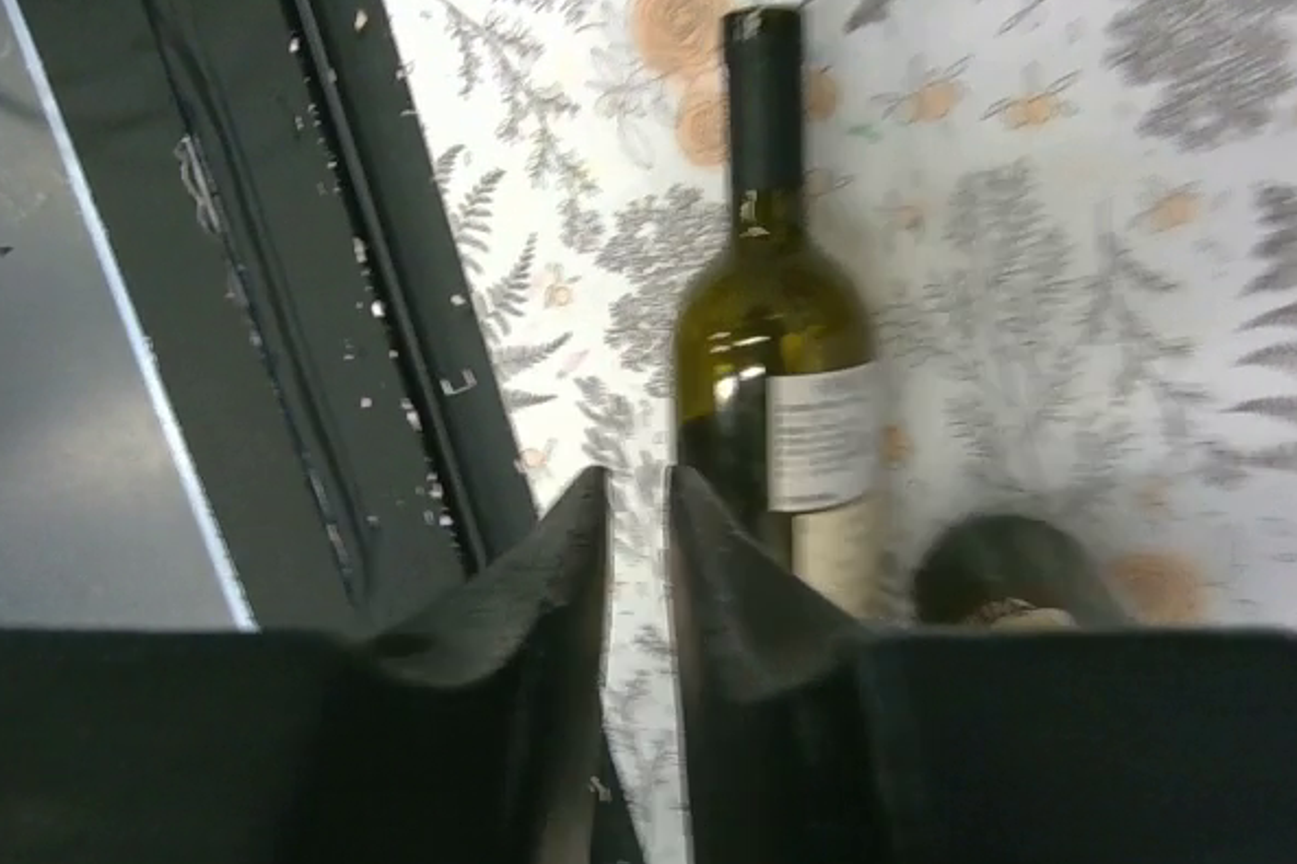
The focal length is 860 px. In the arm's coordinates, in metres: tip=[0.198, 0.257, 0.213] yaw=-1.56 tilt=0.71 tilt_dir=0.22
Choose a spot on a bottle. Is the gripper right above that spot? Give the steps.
Bottle: pixel (777, 394)
Spot straight below the gripper: (714, 363)
Offset right in the image ≈ 0.021 m
Offset up in the image ≈ -0.009 m
Image right, in the arm's axes = (cos(yaw), sin(yaw)) = (cos(-1.56), sin(-1.56)) = (0.011, -1.000)
Image up, in the arm's axes = (-sin(yaw), cos(yaw)) = (1.000, 0.011)
Move = offset right × image right + offset up × image up = 0.021 × (0.011, -1.000) + (-0.009) × (1.000, 0.011) = (-0.009, -0.021) m
Target = tip + move = (0.198, 0.257) + (-0.009, -0.021) = (0.189, 0.236) m
Length of the move = √((-0.009)² + (-0.021)²) = 0.023 m
Lined up (within 0.02 m)? 0.023 ≥ 0.02, so no
